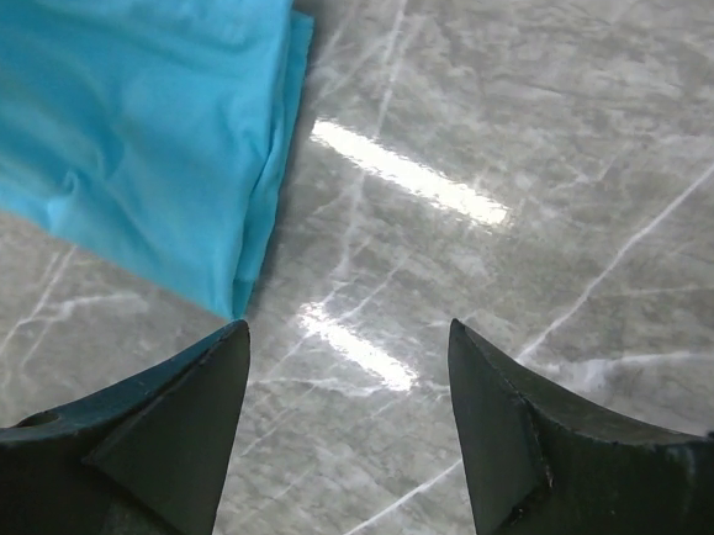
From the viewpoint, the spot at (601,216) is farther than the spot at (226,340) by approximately 96 mm.
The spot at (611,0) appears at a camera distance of 222 mm.
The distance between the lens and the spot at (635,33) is 217 mm.
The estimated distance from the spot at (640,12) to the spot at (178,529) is 263 mm.
